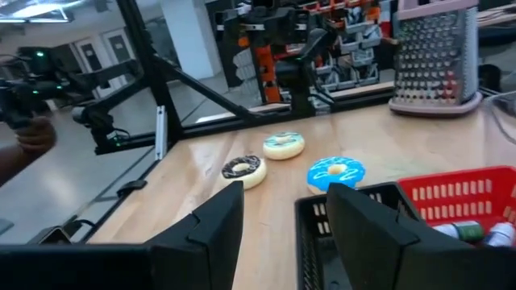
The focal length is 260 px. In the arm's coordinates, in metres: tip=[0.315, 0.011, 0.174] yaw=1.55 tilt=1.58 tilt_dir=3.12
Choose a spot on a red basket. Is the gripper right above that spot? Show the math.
Red basket: pixel (463, 196)
Spot straight below the gripper: below the image
Offset right in the image ≈ 0.181 m
Offset up in the image ≈ 0.145 m
Image right, in the arm's axes = (cos(yaw), sin(yaw)) = (cos(1.55), sin(1.55)) = (0.021, 1.000)
Image up, in the arm's axes = (-sin(yaw), cos(yaw)) = (-1.000, 0.021)
Move = offset right × image right + offset up × image up = 0.181 × (0.021, 1.000) + 0.145 × (-1.000, 0.021) = (-0.141, 0.184) m
Goal = tip + move = (0.315, 0.011) + (-0.141, 0.184) = (0.174, 0.195) m
Distance to move = √((-0.141)² + 0.184²) = 0.232 m
Lined up (within 0.02 m)? 0.232 ≥ 0.02, so no
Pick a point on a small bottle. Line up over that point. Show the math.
Small bottle: pixel (501, 236)
Spot straight below the gripper: below the image
Offset right in the image ≈ 0.181 m
Offset up in the image ≈ 0.098 m
Image right, in the arm's axes = (cos(yaw), sin(yaw)) = (cos(1.55), sin(1.55)) = (0.021, 1.000)
Image up, in the arm's axes = (-sin(yaw), cos(yaw)) = (-1.000, 0.021)
Move = offset right × image right + offset up × image up = 0.181 × (0.021, 1.000) + 0.098 × (-1.000, 0.021) = (-0.094, 0.183) m
Goal = tip + move = (0.315, 0.011) + (-0.094, 0.183) = (0.221, 0.194) m
Distance to move = √((-0.094)² + 0.183²) = 0.206 m
Lined up to begin with (within 0.02 m)? 0.206 ≥ 0.02, so no
